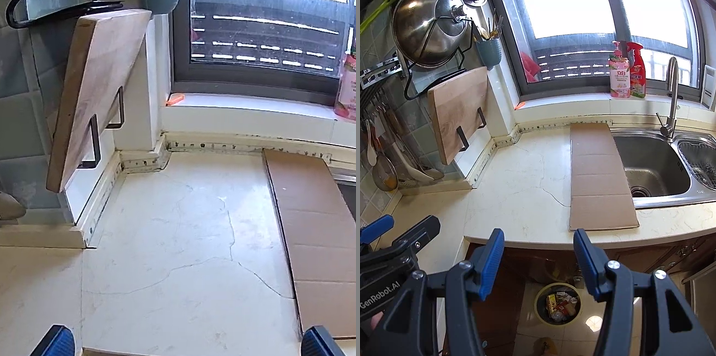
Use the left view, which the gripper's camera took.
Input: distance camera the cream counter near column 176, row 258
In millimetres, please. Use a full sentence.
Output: Along the camera's viewing axis, the cream counter near column 176, row 258 is 481 millimetres out.
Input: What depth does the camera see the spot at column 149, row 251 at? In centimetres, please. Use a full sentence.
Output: In camera coordinates, the spot at column 149, row 251 has a depth of 49.5 centimetres.
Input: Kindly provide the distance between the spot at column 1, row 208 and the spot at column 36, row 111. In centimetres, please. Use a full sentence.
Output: The segment joining the spot at column 1, row 208 and the spot at column 36, row 111 has a length of 18.8 centimetres.
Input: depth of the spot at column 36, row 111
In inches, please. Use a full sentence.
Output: From where the picture was taken, the spot at column 36, row 111 is about 15.1 inches away.
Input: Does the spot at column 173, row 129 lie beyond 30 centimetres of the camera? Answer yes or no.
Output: Yes
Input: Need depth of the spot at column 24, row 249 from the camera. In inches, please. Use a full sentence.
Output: In camera coordinates, the spot at column 24, row 249 has a depth of 19.9 inches.
